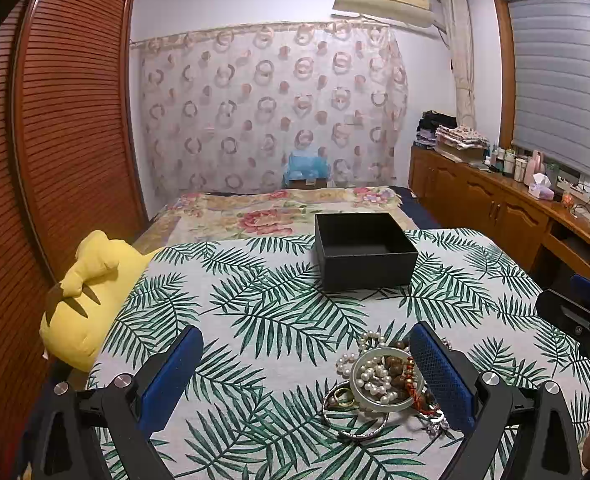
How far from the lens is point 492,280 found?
0.329 metres

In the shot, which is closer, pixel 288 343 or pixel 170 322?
pixel 288 343

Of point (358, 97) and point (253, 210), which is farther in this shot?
point (358, 97)

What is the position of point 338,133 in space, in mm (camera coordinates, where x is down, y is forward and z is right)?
(-915, 2052, 364)

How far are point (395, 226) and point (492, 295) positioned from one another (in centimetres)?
19.7

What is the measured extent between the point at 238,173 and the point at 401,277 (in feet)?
6.638

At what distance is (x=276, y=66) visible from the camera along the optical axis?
1.745 m

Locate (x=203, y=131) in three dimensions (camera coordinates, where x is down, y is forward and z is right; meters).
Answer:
(-0.917, 1.936, -0.776)

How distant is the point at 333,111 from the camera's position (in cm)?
195.9

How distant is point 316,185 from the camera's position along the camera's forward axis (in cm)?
202.3

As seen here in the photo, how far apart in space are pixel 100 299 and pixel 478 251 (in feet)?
2.795

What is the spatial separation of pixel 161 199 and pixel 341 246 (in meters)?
2.241

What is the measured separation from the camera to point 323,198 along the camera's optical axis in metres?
1.456

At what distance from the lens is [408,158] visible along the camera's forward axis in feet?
7.132

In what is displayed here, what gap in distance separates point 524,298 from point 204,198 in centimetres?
152.6

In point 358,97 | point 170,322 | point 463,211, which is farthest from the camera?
point 358,97

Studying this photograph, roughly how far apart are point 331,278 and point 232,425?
21.3cm

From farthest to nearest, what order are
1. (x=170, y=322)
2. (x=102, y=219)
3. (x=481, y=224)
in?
(x=481, y=224), (x=102, y=219), (x=170, y=322)

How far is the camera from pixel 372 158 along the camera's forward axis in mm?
2126

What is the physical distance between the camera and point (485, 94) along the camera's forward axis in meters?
1.409

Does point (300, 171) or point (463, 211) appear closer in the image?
point (463, 211)

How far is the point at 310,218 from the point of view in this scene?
4.104 ft

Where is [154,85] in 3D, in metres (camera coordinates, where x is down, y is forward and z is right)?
(-1.350, 1.673, -1.229)
